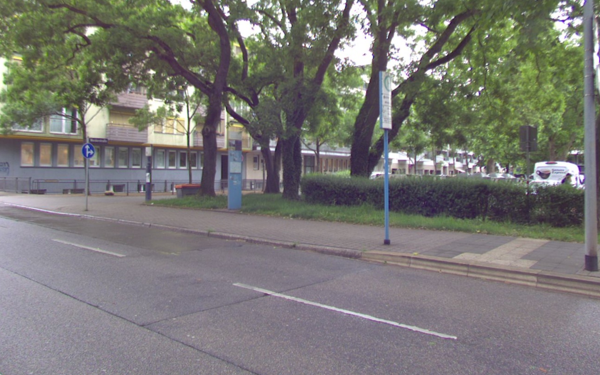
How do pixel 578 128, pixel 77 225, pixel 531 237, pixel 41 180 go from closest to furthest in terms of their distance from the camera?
pixel 531 237
pixel 77 225
pixel 41 180
pixel 578 128

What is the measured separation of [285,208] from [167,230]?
431cm

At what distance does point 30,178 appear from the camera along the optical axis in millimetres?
33238

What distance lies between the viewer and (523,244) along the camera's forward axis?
30.0 feet

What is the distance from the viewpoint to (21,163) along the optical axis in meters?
32.9

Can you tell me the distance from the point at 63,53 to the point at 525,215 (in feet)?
64.5

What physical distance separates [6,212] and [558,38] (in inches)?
750

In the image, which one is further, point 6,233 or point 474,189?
point 474,189

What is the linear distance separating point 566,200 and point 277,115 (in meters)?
9.76

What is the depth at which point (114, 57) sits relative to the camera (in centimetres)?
1973

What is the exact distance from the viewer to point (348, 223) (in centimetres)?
1302

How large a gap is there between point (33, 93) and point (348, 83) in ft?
52.4

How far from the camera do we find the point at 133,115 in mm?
39112

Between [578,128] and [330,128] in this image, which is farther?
[578,128]

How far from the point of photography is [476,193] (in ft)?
45.1

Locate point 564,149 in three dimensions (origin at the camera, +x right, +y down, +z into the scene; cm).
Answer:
(3323, -474, 5920)

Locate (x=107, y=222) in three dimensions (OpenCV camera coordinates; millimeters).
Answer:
(-6260, 1098, 14865)

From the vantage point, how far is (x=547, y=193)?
12.7 metres

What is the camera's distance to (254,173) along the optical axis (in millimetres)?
52502

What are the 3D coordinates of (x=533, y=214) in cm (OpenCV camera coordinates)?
(655, 71, 1331)

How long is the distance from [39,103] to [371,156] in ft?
57.2

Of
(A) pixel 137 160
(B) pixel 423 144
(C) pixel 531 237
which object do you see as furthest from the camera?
(A) pixel 137 160

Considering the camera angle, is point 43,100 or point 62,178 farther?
point 62,178
